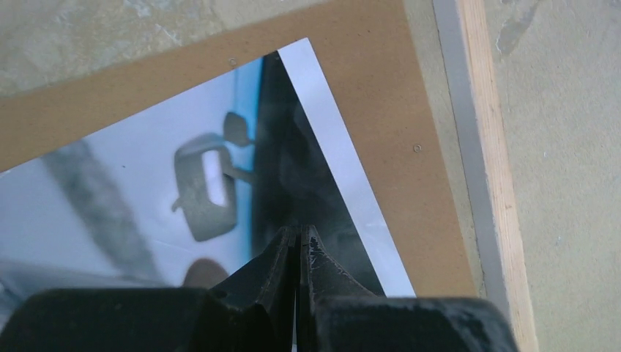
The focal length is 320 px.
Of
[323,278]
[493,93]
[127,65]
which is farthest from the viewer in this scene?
[493,93]

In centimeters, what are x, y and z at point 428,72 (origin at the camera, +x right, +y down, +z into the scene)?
(6.3, -5.9, 17.5)

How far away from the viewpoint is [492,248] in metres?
0.20

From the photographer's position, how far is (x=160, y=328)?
1.26 inches

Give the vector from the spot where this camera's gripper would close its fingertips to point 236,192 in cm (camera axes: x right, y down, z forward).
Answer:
(-3.5, -1.8, 2.0)

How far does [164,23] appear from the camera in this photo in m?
0.15

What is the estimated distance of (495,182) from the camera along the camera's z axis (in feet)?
0.63

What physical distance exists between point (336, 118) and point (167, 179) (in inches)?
3.71

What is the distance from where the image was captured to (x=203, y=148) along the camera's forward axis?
6.42 inches

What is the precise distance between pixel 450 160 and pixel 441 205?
0.090 ft

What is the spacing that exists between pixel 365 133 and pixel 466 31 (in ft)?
0.27

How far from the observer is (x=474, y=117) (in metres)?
0.18

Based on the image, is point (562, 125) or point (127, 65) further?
point (562, 125)

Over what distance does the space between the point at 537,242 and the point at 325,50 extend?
0.18 m

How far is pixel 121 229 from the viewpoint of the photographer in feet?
0.54

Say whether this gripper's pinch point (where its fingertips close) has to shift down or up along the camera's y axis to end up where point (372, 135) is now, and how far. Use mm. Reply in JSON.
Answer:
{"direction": "up", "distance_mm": 49}

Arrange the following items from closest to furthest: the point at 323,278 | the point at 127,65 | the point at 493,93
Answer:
the point at 323,278, the point at 127,65, the point at 493,93

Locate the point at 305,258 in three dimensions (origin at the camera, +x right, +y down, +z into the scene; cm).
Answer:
(-0.3, 2.5, 10.1)

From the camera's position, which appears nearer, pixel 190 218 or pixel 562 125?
pixel 190 218

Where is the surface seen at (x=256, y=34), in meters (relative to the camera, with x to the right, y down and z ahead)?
(-0.030, -0.073, 0.159)

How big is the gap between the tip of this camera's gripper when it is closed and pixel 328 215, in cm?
3.3

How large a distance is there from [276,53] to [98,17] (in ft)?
0.29

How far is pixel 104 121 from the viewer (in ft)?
0.52

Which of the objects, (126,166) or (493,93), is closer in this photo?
(126,166)

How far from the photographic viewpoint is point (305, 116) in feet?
0.55

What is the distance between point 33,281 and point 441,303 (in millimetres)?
210

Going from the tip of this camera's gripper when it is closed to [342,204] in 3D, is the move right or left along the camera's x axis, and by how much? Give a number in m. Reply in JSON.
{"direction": "right", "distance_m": 0.023}
